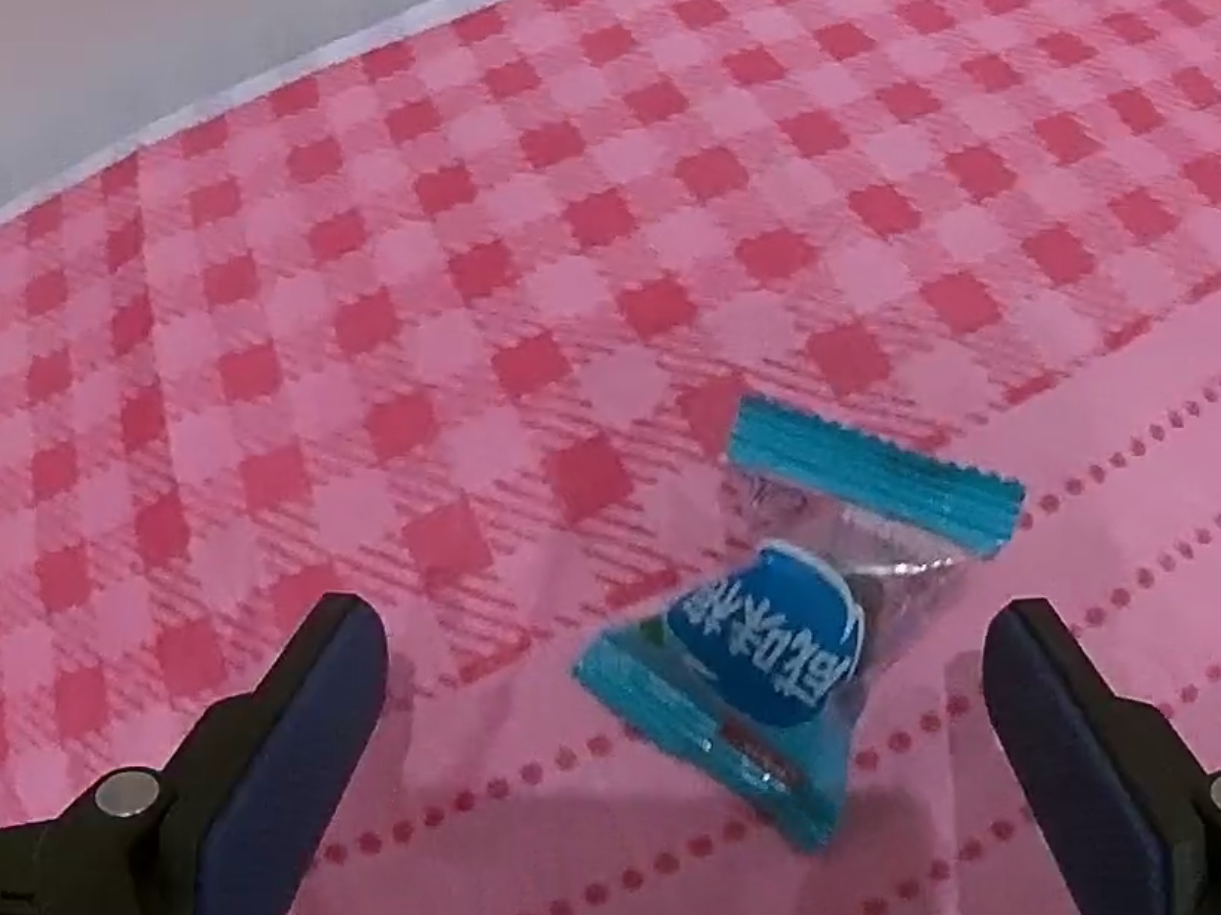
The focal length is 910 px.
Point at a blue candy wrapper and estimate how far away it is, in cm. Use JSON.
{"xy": [749, 676], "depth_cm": 11.3}
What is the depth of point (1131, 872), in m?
0.07
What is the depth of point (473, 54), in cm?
21.7
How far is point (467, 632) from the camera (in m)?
0.14
